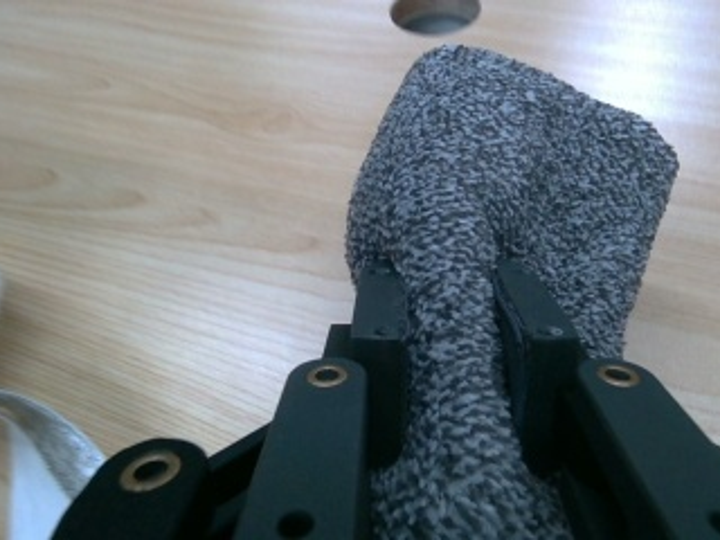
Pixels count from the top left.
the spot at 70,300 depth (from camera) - 0.199 meters.
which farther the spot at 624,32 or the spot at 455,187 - The spot at 624,32.
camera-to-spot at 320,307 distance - 0.180 meters.
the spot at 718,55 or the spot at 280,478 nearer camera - The spot at 280,478.
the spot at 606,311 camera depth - 0.106 meters.
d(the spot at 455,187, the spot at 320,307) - 0.093 meters.
